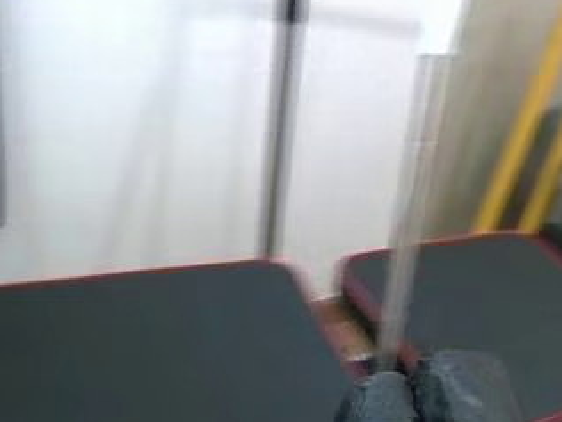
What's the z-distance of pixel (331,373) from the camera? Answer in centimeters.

63.5 cm.

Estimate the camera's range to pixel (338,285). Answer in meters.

0.793 m.

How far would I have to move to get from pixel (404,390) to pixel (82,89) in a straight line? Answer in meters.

0.922 m.

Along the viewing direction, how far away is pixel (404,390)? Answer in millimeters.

85 mm.

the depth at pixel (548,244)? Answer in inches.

35.0 in.

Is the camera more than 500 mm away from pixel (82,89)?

Yes.

